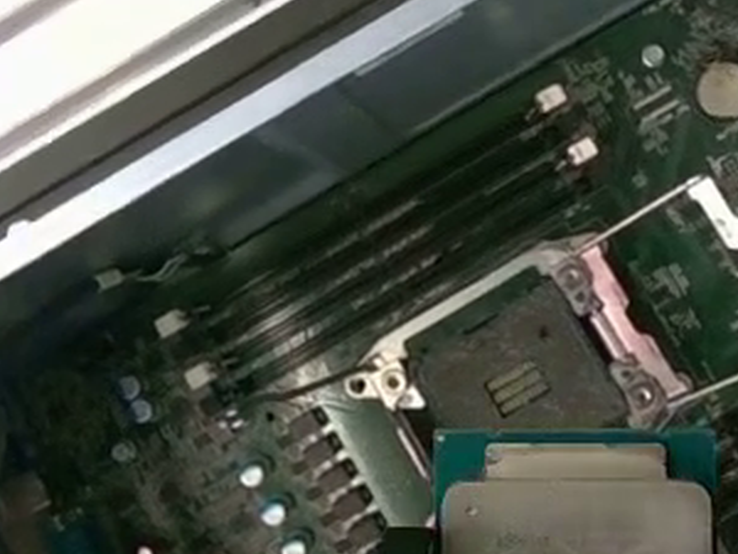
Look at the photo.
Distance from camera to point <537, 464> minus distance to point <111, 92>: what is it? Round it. -0.22 m
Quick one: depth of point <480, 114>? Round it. 0.33 m
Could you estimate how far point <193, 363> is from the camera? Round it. 0.34 m
